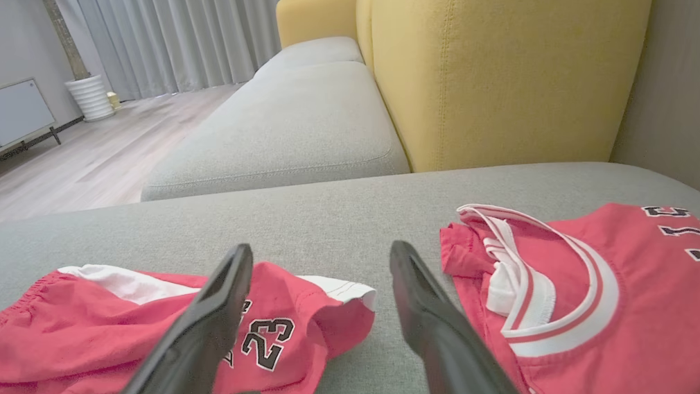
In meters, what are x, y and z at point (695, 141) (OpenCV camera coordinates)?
(0.453, -0.072, 0.477)

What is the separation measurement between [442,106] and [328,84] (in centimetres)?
60.4

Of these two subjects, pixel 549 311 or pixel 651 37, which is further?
pixel 651 37

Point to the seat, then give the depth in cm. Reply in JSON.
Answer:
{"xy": [353, 217], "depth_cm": 38.2}

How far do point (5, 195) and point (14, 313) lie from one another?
2.18 meters

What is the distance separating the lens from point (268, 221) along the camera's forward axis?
1.282ft

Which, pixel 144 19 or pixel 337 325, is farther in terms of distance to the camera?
pixel 144 19

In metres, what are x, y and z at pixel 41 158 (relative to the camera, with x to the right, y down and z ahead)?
(-2.166, -0.282, 2.190)

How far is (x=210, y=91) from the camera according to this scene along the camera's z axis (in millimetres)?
3524

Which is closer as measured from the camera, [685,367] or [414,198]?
[685,367]

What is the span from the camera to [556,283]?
0.760 feet

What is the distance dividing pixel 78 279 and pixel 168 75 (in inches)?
160.93

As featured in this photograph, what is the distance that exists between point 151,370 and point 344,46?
228.0 cm

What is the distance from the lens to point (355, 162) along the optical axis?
652mm

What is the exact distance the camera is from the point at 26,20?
2.63 metres

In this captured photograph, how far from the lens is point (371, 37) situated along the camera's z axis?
1573mm

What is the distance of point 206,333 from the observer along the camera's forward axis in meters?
0.07

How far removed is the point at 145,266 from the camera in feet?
1.09
